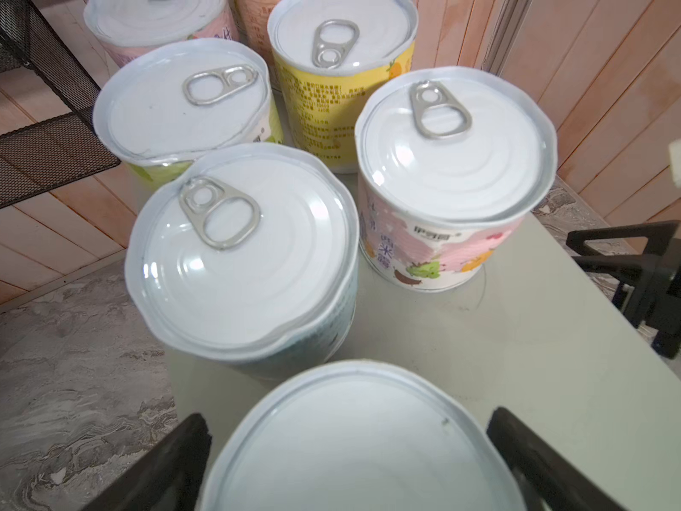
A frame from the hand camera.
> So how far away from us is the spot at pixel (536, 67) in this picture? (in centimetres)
62.2 cm.
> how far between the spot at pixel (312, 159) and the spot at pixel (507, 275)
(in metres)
0.116 m.
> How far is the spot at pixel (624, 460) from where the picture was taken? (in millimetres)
113 mm.
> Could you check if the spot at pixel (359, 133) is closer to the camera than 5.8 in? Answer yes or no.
Yes.
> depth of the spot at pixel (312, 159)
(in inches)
4.3 in.
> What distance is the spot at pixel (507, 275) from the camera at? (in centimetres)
15.0 cm.
